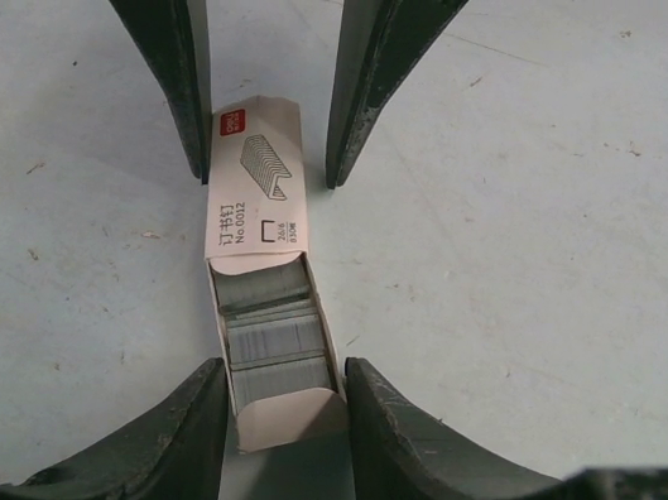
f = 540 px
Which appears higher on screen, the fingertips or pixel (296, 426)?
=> the fingertips
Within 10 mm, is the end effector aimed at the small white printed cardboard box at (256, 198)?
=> no
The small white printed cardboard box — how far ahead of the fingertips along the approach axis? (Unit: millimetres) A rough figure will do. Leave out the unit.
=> 41
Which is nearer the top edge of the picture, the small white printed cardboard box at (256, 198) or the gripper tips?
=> the small white printed cardboard box at (256, 198)
